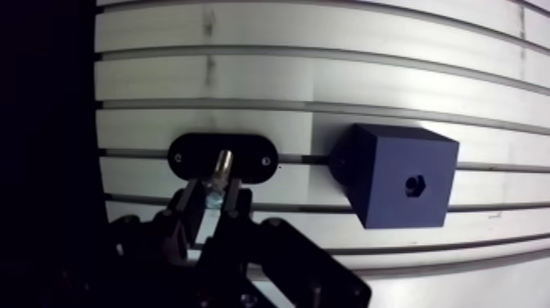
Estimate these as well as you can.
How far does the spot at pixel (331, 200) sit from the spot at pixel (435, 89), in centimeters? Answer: 15.4 centimeters
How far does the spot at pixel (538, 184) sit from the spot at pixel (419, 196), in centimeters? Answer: 24.3 centimeters
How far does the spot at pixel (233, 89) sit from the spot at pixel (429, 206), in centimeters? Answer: 19.8 centimeters
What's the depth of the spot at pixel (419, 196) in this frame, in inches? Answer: 9.0 inches
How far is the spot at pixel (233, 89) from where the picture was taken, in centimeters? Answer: 27.9 centimeters
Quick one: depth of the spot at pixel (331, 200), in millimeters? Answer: 306 millimeters
